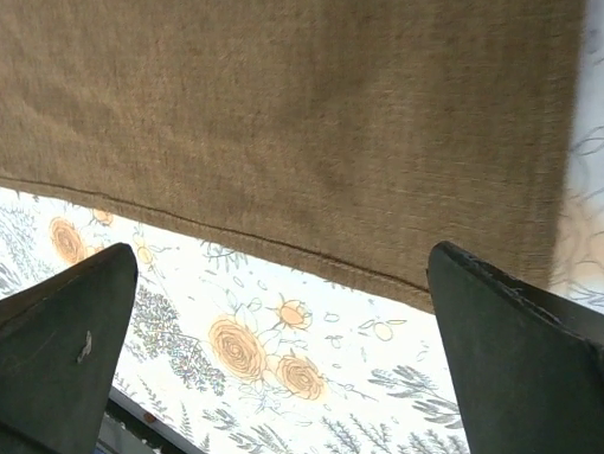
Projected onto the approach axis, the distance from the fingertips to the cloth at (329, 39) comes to 8.2 cm.
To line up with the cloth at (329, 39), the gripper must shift right.
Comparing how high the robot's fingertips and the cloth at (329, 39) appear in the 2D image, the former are lower.
